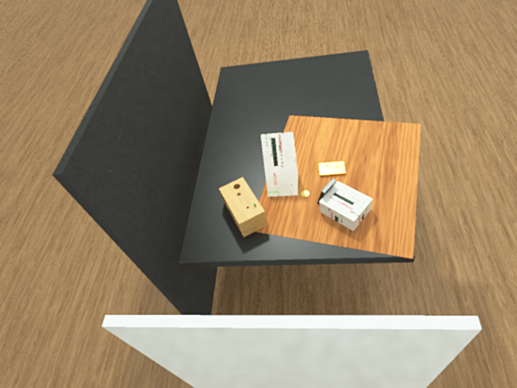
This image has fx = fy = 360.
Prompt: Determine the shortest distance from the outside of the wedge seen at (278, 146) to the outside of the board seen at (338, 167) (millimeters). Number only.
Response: 64

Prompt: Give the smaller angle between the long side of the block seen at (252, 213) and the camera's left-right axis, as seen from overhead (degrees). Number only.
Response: 64

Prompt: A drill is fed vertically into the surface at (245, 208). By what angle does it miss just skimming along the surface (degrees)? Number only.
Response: 89

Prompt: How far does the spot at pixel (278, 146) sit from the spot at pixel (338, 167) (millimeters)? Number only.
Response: 201

